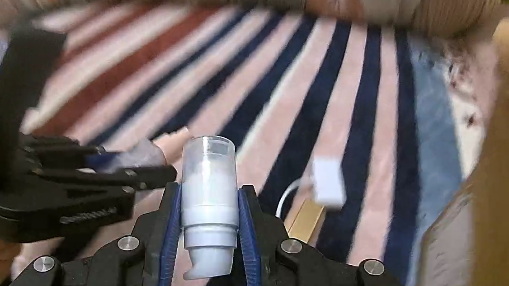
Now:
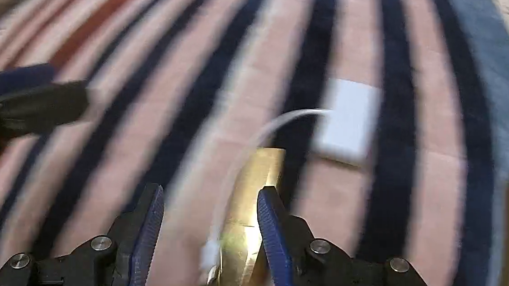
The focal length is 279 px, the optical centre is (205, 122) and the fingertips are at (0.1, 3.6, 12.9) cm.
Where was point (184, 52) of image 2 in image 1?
[211, 113]
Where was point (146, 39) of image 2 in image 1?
[178, 95]
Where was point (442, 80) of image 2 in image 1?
[390, 165]
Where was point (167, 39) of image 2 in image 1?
[198, 99]
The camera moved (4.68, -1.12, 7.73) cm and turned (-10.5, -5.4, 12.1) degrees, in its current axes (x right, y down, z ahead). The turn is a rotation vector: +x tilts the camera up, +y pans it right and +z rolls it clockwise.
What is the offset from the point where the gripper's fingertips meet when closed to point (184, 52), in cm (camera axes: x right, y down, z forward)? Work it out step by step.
In image 1: (211, 113)
Lens distortion: small
Corrected for the turn = (211, 113) rotated by (10.5, 5.4, -12.1) degrees = (230, 57)
Disparity in x = 230 − 184 = 46 px
Pixels from centre = 230 − 205 = 25 px
Depth = (focal length × move right − pixels from centre × move ahead) / disparity = (279 × 4.68 − 25 × 7.73) / 46 = (1305.72 − 193.25) / 46 = 1112.47 / 46 = 24.2 cm
Right of the camera = (x − centre x) × depth / focal length = (184 − 205) × 24.2 / 279 = -1.8 cm
Down from the camera = (y − centre y) × depth / focal length = (52 − 122) × 24.2 / 279 = -6.1 cm
From the fingertips = (right, down, depth) − fingertips = (-1.8, -6.1, 24.2) − (0.1, 3.6, 12.9) = (-1.9, -9.7, 11.3) cm
Between the fingers? no
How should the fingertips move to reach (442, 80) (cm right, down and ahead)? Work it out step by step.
In image 1: (390, 165)
Lens distortion: too large to triangulate
Depth by eye ≈ 14.3 cm
Right of the camera ≈ 16.9 cm
Down from the camera ≈ -3.0 cm
From the fingertips = (right, down, depth) − fingertips = (16.9, -3.0, 14.3) − (0.1, 3.6, 12.9) = (16.8, -6.6, 1.4) cm
Between the fingers? no
